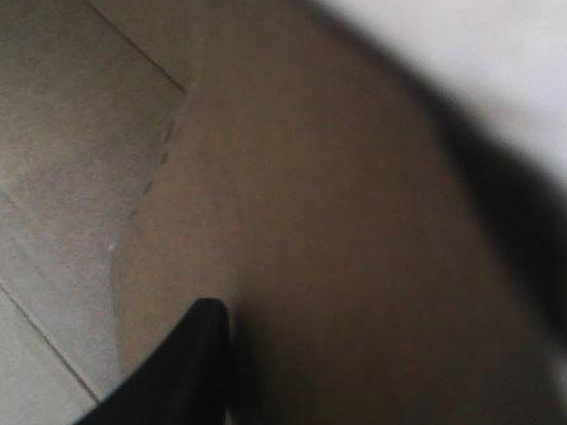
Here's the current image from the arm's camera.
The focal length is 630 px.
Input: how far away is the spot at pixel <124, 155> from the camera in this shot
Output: Roughly 243 millimetres from the viewpoint.
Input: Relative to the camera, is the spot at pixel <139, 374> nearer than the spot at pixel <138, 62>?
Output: yes
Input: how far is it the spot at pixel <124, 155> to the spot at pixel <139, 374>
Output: Best guess: 164 millimetres.
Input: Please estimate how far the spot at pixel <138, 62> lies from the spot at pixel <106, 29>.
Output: Estimated: 21 millimetres.
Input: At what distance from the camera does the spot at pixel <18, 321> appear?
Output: The spot at pixel <18, 321> sits about 226 millimetres away.
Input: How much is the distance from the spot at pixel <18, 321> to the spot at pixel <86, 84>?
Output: Estimated: 94 millimetres.
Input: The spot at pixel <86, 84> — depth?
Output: Somewhere near 252 millimetres.
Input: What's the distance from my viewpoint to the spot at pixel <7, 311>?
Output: Around 228 millimetres.
